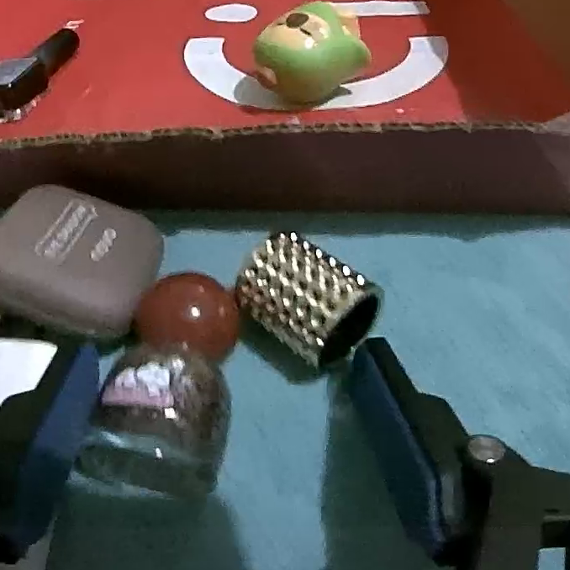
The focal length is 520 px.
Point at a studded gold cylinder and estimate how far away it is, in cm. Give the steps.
Pixel: (292, 287)
Opposite edges: (277, 337), (336, 258)
Size in pixels = sqrt((336 - 277)^2 + (337 - 258)^2) = 99 px
True size ≈ 2.3 cm
Distance = focal length * true size / size in pixels = 520 * 2.3 / 99 = 12.1 cm
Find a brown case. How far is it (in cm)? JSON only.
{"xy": [68, 261], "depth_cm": 13.1}
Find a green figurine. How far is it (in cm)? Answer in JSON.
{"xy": [311, 51], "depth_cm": 18.8}
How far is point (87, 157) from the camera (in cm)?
15.1
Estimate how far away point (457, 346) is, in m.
0.123
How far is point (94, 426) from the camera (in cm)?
10.0
